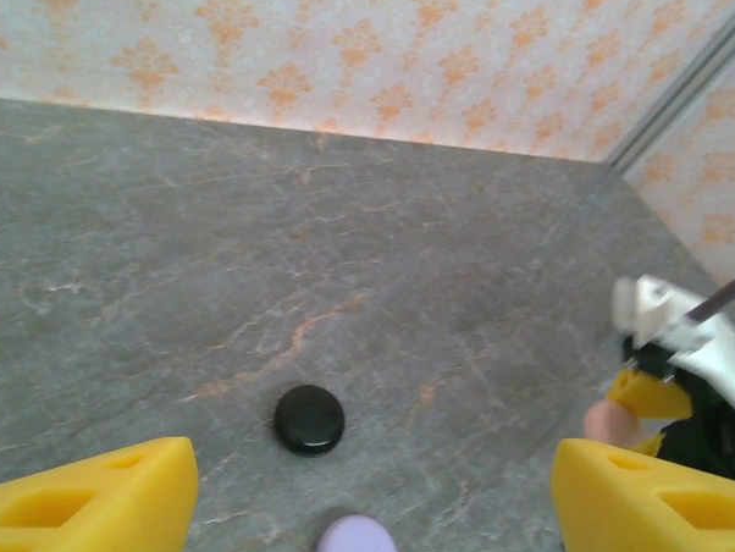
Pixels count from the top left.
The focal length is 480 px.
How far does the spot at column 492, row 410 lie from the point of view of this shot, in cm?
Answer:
Depth: 40.1cm.
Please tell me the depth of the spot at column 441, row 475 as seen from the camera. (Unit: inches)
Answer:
Roughly 13.6in from the viewpoint.
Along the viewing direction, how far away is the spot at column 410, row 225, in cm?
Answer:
52.3cm.
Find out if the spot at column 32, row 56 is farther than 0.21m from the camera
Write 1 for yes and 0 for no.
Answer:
1
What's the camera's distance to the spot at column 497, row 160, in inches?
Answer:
Estimated at 27.2in.
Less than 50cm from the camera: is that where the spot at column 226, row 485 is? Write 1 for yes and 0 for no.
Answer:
1
